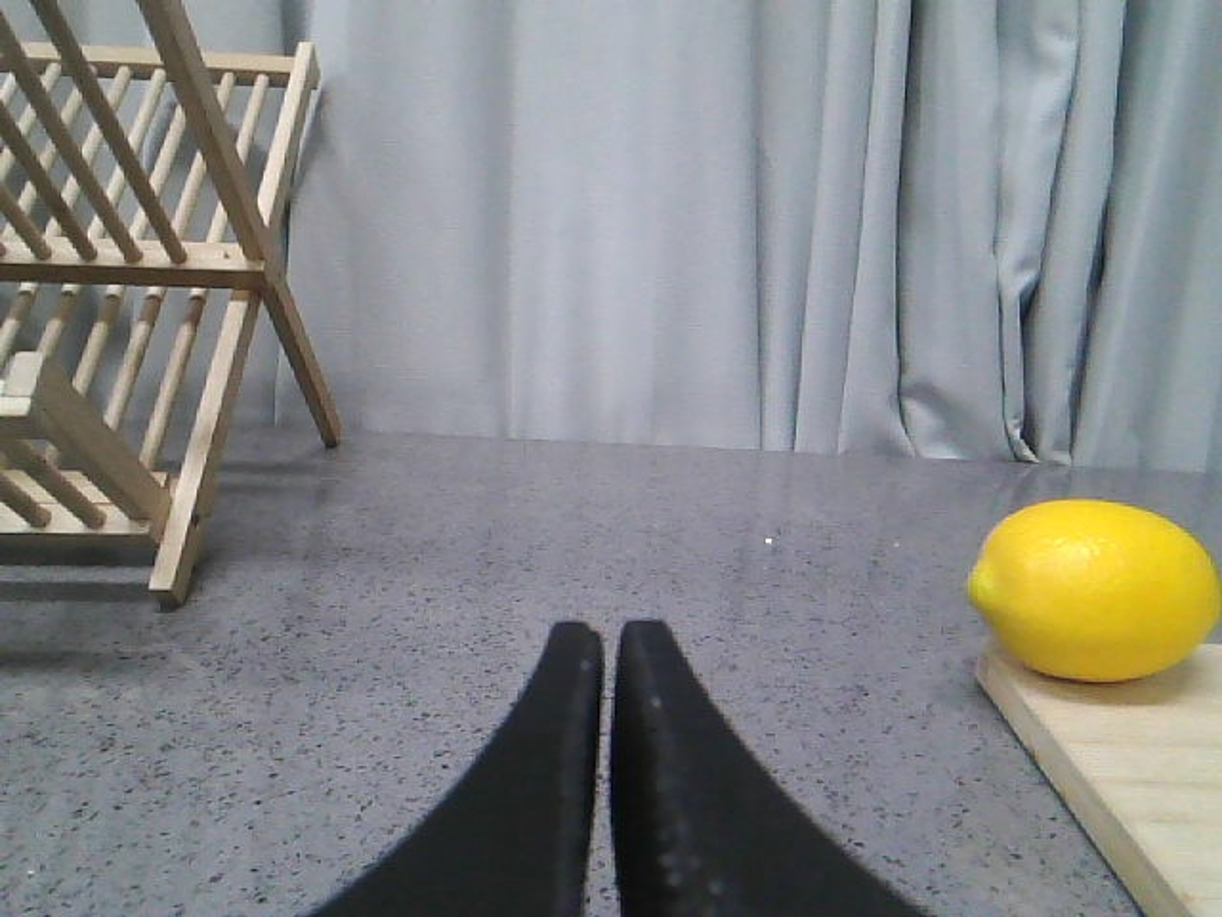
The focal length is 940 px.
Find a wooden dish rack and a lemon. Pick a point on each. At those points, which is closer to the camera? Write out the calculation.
Wooden dish rack: at (111, 243), depth ≈ 49.0 cm
Lemon: at (1096, 591), depth ≈ 31.7 cm
Comparison: 31.7 < 49.0
Answer: lemon
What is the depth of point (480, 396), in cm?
72.4
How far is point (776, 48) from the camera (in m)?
0.68
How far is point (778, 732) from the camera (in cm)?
33.9
